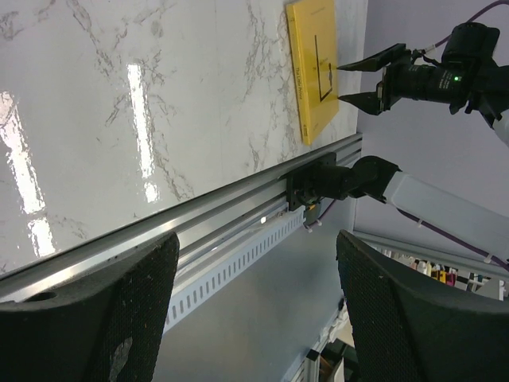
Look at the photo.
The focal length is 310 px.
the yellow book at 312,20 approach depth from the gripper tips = 41.3 cm
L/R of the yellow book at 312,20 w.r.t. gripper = right
